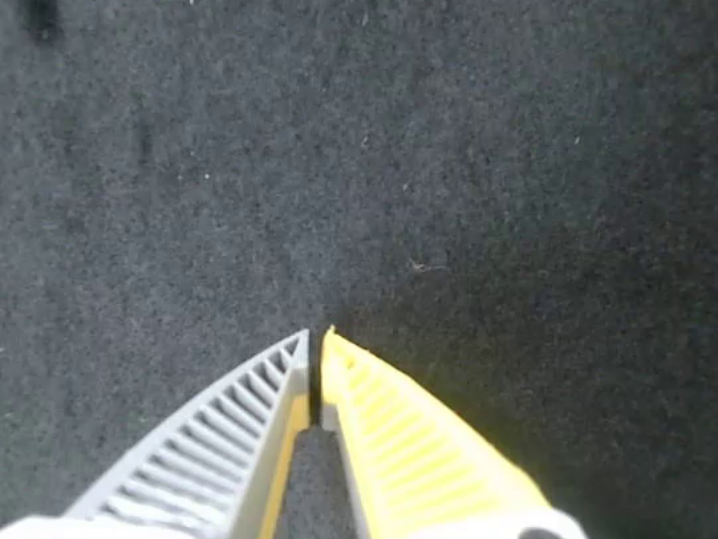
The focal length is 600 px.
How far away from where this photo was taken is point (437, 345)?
0.13 metres

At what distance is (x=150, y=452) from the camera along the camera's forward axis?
0.294 feet

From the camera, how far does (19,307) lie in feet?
0.50

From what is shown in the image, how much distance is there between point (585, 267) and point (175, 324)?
0.09m

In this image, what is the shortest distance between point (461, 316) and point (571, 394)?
0.03 metres

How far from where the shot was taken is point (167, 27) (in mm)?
147

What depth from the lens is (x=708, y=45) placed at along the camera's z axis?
0.13 m

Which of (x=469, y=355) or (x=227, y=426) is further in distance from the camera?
(x=469, y=355)

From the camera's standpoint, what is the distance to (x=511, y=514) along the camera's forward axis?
0.258 feet

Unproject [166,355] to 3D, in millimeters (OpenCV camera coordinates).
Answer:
(-46, 20, 144)

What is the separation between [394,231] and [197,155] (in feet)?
0.17

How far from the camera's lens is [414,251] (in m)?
0.14

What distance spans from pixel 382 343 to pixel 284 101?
61 mm

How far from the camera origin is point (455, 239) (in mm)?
134

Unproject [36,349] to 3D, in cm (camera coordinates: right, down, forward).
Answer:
(-8.0, 2.0, 15.0)

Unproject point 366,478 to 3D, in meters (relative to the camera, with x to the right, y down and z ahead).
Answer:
(0.001, 0.031, 0.090)

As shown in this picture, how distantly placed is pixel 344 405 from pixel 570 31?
3.69 inches

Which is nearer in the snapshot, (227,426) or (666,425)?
(227,426)

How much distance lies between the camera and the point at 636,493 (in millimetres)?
127

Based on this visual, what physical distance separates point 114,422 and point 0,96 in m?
0.09
